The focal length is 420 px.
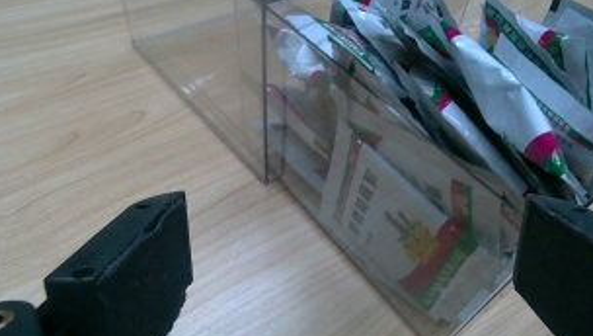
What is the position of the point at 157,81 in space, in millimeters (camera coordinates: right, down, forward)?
(-101, -63, 316)

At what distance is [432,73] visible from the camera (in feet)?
0.540

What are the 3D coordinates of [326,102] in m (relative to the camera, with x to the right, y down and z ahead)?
(0.013, -0.027, 0.177)

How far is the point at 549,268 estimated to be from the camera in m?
0.082

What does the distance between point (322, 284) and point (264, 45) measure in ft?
0.376

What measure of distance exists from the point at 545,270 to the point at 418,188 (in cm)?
6.8

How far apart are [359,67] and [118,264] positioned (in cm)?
10.6

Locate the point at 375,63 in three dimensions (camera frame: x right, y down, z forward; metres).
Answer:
(0.033, -0.044, 0.179)

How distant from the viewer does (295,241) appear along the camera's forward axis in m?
0.224

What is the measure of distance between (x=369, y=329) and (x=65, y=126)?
0.736ft

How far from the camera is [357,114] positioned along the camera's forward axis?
6.36 inches

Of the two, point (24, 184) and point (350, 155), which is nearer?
point (350, 155)

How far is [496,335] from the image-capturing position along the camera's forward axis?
0.628 feet

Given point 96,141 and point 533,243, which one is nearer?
point 533,243

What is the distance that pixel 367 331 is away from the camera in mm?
191

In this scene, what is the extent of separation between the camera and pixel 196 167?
10.14 inches

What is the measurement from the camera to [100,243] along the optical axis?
7.5 cm

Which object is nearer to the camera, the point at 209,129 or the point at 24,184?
the point at 24,184

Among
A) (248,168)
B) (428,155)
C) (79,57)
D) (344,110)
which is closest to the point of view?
(428,155)

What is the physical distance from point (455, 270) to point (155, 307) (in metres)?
0.112

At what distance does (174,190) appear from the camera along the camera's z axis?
24.5cm

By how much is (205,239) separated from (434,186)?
0.128 metres

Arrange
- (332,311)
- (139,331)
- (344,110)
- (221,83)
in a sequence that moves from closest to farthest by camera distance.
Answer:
(139,331)
(344,110)
(332,311)
(221,83)
